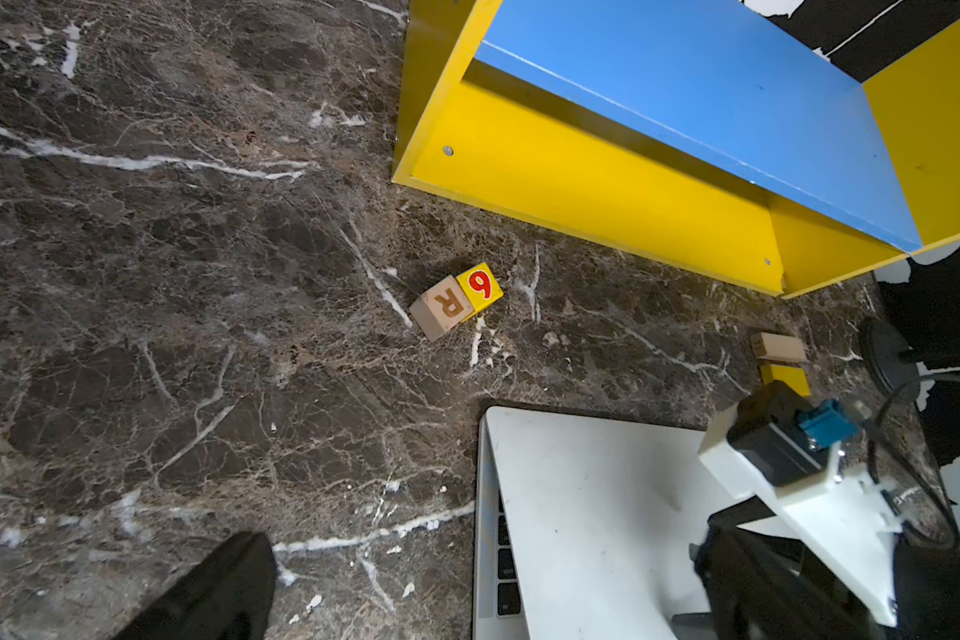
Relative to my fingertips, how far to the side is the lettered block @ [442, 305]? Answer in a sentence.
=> The TCP must translate sideways to align with the lettered block @ [442, 305], by 3.1 cm left.
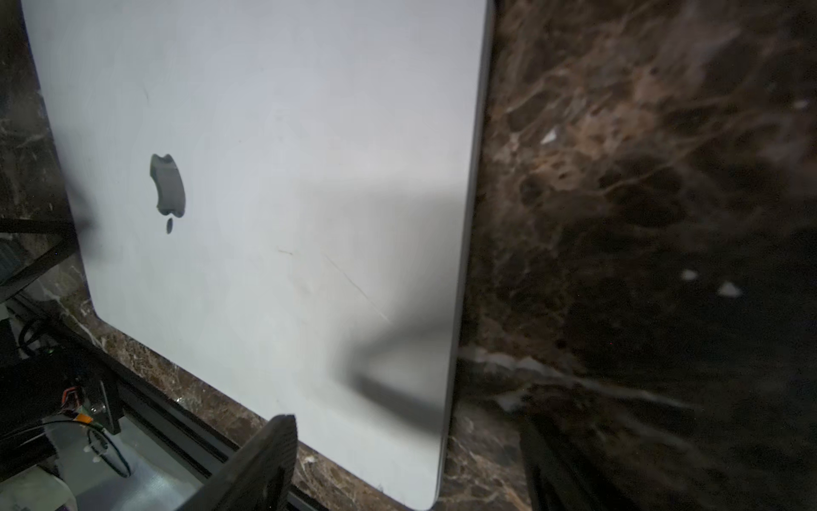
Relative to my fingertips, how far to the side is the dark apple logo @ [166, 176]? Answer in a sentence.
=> The TCP must translate sideways to align with the dark apple logo @ [166, 176], by 12.2 cm left.
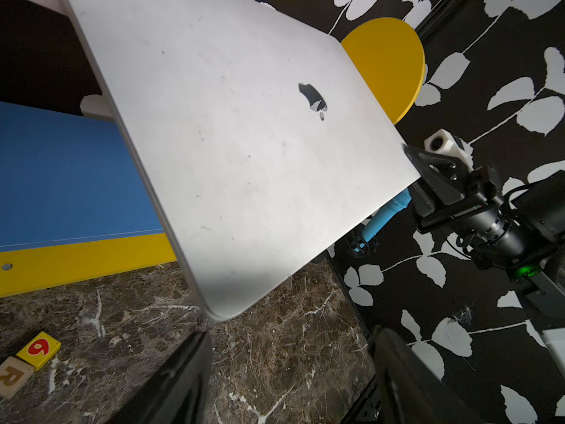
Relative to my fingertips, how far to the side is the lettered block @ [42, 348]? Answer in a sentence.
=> The TCP must translate sideways to align with the lettered block @ [42, 348], by 31.8 cm left.
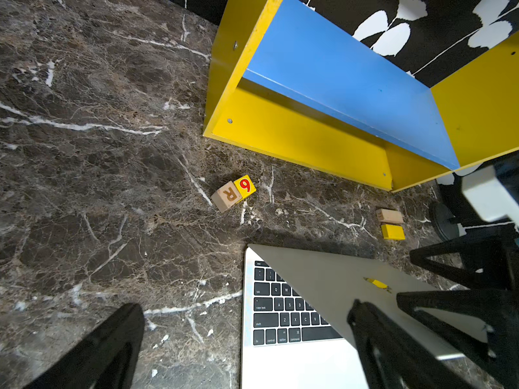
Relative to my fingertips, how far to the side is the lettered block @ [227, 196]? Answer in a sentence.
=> The TCP must translate sideways to align with the lettered block @ [227, 196], by 2.8 cm left.
